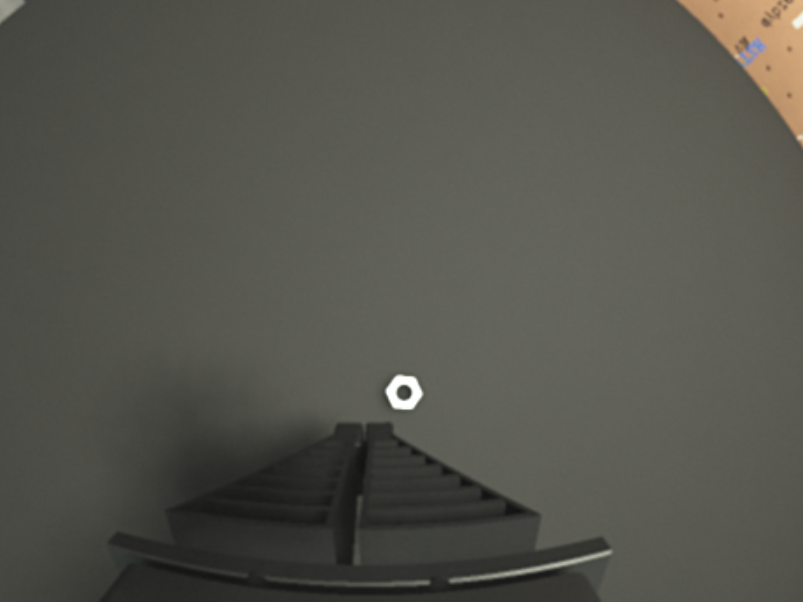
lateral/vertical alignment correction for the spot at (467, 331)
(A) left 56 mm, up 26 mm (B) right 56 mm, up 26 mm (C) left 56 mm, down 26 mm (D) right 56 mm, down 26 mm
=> B
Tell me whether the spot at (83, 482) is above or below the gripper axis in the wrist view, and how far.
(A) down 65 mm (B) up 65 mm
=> A
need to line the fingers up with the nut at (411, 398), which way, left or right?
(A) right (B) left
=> A
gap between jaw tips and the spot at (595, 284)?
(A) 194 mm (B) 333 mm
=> A
